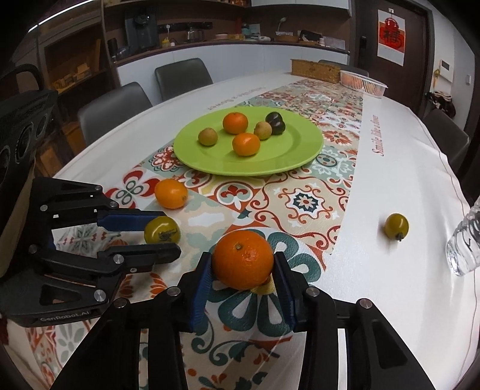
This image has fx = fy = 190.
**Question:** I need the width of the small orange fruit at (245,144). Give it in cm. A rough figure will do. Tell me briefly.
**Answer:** Probably around 3 centimeters.

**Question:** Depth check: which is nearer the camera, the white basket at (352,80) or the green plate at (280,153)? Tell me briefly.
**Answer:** The green plate, by the look of it.

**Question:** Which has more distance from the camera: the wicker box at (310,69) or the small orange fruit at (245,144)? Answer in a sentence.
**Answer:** The wicker box sits farther back.

